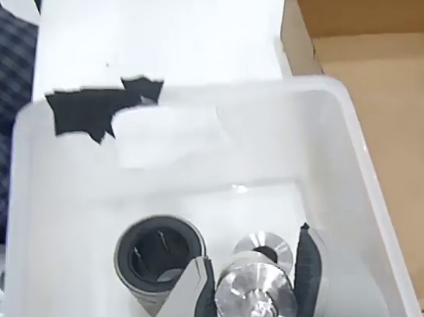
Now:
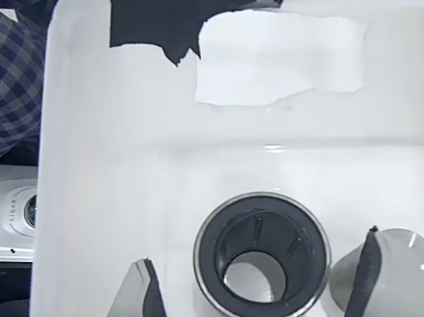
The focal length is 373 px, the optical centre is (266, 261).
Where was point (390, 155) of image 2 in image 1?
[271, 191]
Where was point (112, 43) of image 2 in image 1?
[57, 133]
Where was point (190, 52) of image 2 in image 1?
[107, 134]
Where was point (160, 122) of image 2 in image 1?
[98, 185]
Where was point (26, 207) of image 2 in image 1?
out of view
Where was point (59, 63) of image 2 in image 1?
[23, 148]
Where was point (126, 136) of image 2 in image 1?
[75, 197]
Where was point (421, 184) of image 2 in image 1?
[296, 208]
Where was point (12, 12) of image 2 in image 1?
out of view
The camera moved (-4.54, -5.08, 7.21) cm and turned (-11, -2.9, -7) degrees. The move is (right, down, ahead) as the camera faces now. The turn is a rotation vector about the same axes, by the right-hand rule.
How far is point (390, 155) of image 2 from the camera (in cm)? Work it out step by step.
Match in image 1: (271, 191)
Lens distortion: small
Corrected for the turn = (271, 191) rotated by (11, 2.9, 7) degrees = (304, 115)
Disparity in x = 304 - 390 = -86 px
Pixels from centre = 304 - 266 = 38 px
Depth = (focal length · move right - pixels from centre · move ahead) / disparity = (373 · (-4.54) - 38 · 7.21) / (-86) = (-1693.42 - 273.98) / (-86) = -1967.4 / (-86) = 22.9 cm
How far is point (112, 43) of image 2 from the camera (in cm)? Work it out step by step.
Match in image 1: (57, 133)
Lens distortion: too large to triangulate
Estimated depth ≈ 14.1 cm
